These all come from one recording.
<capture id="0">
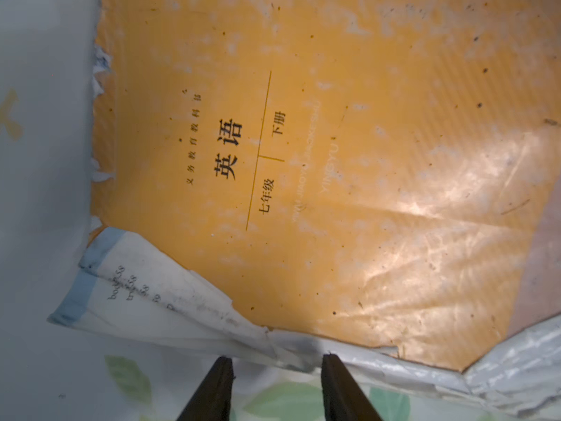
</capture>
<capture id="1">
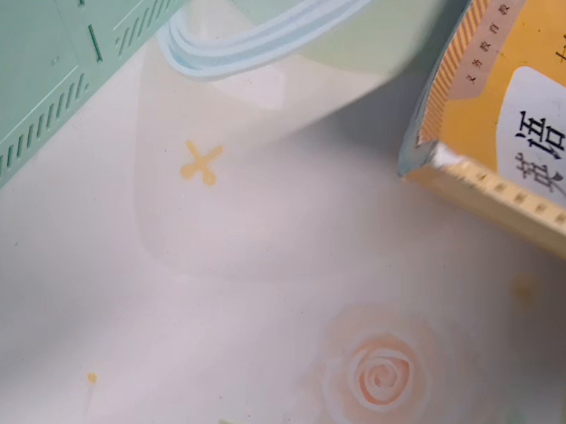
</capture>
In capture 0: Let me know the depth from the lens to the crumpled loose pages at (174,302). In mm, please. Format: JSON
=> {"value_mm": 114}
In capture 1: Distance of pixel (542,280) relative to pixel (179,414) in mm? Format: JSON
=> {"value_mm": 192}
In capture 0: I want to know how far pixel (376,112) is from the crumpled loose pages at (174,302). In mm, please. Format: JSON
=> {"value_mm": 122}
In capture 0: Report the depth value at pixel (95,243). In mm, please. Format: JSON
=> {"value_mm": 114}
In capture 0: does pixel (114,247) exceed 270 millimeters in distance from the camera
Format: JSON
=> {"value": false}
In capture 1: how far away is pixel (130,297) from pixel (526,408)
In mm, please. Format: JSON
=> {"value_mm": 202}
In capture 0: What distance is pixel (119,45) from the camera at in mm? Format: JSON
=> {"value_mm": 102}
